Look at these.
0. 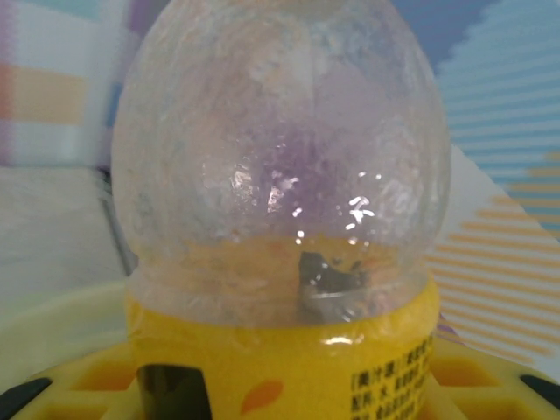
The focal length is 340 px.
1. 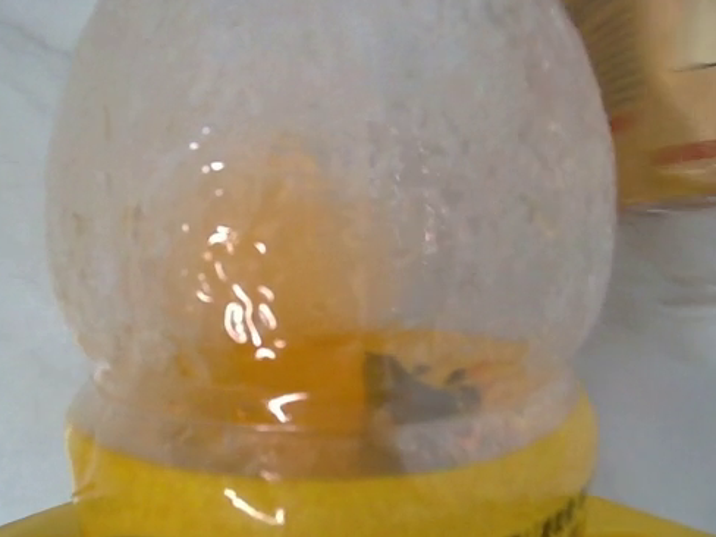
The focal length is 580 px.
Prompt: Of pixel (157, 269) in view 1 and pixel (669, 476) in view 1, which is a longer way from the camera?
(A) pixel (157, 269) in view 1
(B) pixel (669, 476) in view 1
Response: (B)

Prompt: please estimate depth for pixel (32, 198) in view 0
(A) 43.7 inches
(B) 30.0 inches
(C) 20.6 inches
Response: (C)

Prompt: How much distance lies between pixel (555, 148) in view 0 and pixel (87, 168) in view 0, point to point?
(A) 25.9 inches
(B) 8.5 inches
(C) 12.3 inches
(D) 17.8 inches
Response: (A)

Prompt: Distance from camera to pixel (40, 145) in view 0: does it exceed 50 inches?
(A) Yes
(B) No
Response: (B)

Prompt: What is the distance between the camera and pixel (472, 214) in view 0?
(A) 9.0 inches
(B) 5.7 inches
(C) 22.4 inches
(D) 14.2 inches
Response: (A)

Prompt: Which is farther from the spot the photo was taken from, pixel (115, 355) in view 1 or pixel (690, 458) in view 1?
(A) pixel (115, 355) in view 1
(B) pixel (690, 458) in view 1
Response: (B)

